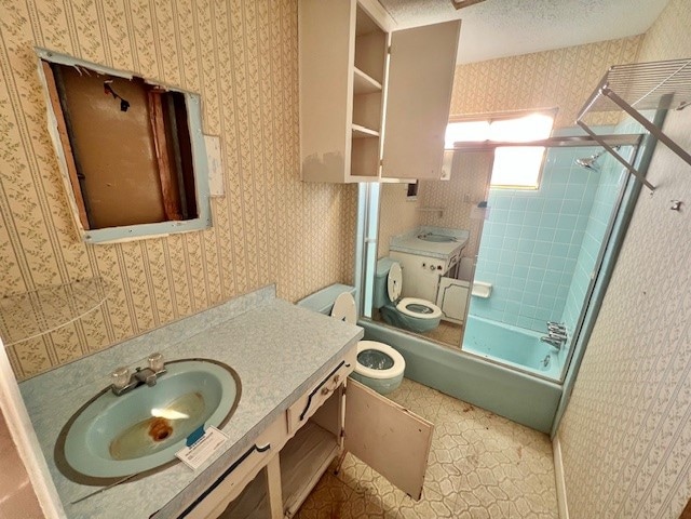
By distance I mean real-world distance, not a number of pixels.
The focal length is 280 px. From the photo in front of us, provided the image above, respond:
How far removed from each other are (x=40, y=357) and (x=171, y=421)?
39cm

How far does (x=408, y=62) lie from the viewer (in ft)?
4.68

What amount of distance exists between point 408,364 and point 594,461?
1.12 meters

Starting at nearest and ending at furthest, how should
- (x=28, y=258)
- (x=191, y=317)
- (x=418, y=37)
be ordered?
(x=28, y=258) → (x=191, y=317) → (x=418, y=37)

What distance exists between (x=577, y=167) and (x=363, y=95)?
186 centimetres

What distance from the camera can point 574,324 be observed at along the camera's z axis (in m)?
1.71

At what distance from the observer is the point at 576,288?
211cm

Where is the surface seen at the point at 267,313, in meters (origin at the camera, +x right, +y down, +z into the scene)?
(-0.37, 0.25, 1.29)

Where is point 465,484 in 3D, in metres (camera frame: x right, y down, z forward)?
(0.62, 1.15, 1.41)

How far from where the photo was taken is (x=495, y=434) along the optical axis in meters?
1.69

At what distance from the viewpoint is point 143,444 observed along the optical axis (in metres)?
0.76

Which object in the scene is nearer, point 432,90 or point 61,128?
point 61,128

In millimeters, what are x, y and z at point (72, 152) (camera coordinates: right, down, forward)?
(-727, -284, 736)

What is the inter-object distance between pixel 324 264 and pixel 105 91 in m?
1.25

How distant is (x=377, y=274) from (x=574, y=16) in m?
1.93

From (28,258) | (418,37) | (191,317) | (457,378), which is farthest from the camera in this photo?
(457,378)

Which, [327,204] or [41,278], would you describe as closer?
[41,278]

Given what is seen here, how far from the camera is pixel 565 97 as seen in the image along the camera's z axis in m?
1.98

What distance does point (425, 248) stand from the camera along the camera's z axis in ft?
8.27

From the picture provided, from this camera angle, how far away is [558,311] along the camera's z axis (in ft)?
8.06

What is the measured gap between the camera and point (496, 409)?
71.4 inches

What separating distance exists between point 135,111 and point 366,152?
109cm

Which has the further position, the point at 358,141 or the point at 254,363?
the point at 358,141
